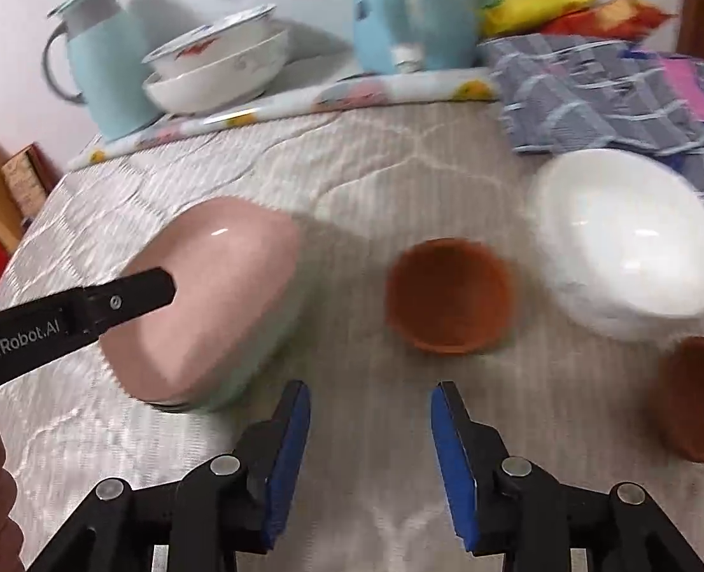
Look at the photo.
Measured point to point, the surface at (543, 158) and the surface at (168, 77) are 40.8 cm apart.
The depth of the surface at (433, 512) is 16.3 cm.
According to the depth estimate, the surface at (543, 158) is 28.4 cm from the camera.
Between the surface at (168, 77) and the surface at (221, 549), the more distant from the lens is the surface at (168, 77).
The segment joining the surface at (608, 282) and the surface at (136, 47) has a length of 60.6 cm.
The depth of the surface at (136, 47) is 41.5 cm.
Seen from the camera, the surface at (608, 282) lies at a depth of 19.7 cm.
